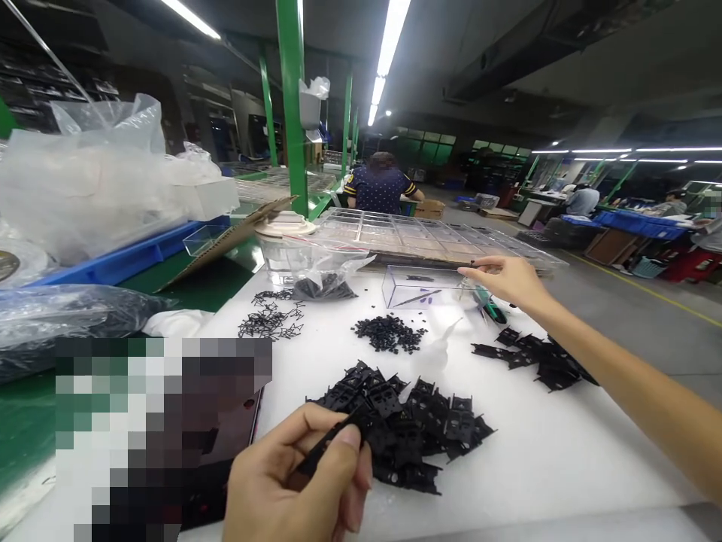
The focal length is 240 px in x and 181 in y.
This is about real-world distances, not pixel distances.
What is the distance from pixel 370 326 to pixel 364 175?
1292 millimetres

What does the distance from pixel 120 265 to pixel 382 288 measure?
0.44 meters

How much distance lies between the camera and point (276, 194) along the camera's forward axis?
3.854 feet

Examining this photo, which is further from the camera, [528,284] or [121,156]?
[121,156]

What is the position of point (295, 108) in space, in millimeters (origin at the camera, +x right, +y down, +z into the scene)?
(-142, -484, 562)

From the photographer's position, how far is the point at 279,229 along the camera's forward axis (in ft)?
1.21

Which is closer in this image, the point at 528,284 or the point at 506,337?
the point at 528,284

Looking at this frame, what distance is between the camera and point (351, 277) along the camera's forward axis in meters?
0.47

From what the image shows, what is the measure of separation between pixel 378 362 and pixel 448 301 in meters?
0.19

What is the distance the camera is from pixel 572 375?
0.27 metres

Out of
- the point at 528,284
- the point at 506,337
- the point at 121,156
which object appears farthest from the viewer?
the point at 121,156

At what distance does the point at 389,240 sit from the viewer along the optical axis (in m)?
0.52

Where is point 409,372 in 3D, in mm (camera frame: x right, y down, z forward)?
(56, 152, 268)

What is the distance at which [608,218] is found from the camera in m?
2.54

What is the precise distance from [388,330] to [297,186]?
0.59 m

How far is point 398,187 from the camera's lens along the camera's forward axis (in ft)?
4.43

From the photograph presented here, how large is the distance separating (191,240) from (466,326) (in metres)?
0.63

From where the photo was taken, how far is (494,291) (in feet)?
0.93

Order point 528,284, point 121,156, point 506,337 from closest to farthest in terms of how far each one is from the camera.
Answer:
point 528,284 → point 506,337 → point 121,156

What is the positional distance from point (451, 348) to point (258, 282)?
351 millimetres

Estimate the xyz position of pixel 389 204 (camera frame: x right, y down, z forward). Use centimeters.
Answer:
(16.8, -49.8, 134.4)

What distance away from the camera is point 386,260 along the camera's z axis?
0.53 metres
